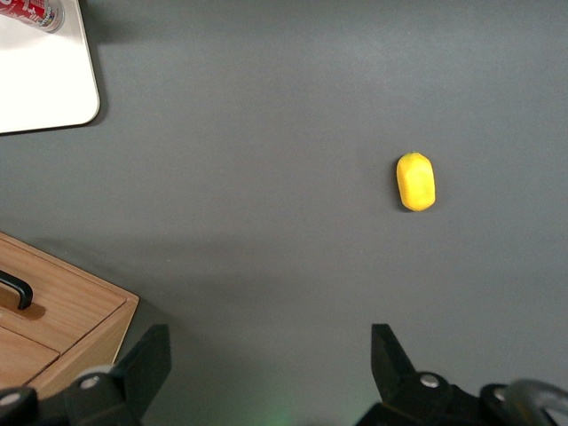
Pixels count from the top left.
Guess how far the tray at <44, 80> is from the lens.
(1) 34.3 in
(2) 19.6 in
2
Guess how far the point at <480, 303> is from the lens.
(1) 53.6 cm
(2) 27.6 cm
1
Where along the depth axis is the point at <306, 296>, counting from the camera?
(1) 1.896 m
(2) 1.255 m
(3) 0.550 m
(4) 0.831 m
3
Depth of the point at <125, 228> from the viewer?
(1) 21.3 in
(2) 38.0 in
1
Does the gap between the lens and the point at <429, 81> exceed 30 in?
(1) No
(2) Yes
1
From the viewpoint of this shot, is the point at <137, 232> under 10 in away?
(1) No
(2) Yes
1
